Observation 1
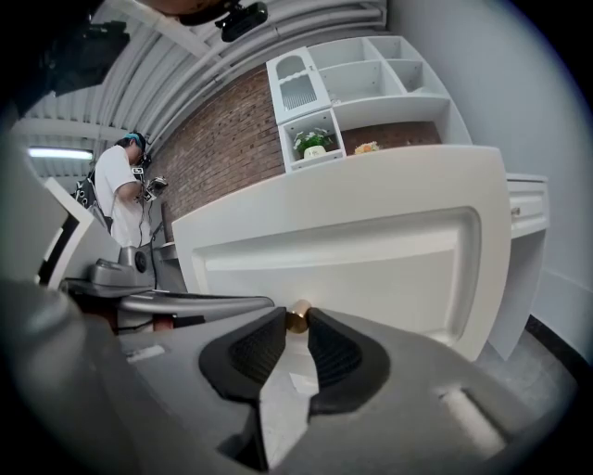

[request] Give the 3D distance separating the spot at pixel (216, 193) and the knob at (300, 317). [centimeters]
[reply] About 144.9 centimetres
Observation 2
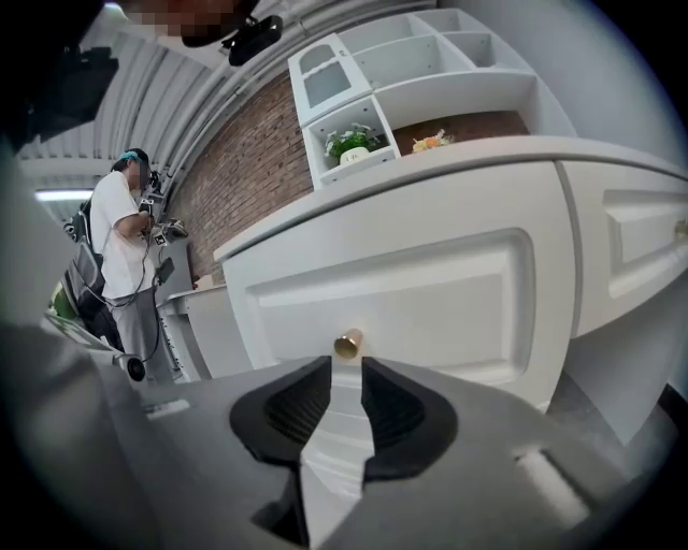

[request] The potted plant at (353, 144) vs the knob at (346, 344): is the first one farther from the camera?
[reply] Yes
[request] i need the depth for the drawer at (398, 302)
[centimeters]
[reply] About 11.6 centimetres
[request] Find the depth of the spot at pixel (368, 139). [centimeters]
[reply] About 47.7 centimetres
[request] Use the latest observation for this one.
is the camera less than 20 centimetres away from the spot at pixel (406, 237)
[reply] Yes
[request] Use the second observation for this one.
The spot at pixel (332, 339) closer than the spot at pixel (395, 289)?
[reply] No
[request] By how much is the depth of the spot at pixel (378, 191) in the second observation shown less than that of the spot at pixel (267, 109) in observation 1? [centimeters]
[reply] 83.0 centimetres
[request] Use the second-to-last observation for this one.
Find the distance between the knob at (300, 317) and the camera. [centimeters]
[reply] About 9.8 centimetres
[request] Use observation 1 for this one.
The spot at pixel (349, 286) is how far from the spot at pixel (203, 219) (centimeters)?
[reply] About 15.4 centimetres
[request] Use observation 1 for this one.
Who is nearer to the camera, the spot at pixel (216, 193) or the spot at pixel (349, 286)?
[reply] The spot at pixel (349, 286)
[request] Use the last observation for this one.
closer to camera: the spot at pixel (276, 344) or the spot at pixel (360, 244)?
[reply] The spot at pixel (360, 244)
